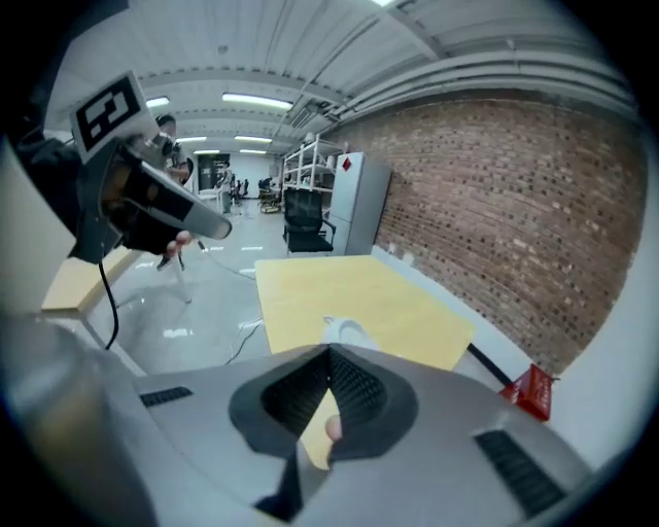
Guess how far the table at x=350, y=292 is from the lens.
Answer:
1.4 ft
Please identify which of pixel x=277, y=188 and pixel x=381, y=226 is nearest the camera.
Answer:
pixel x=381, y=226
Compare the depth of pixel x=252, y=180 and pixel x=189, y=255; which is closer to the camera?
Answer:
pixel x=189, y=255
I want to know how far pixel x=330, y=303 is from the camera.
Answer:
1.2 ft
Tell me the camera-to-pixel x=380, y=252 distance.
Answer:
6.3 ft
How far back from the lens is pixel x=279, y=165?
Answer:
13.7 ft
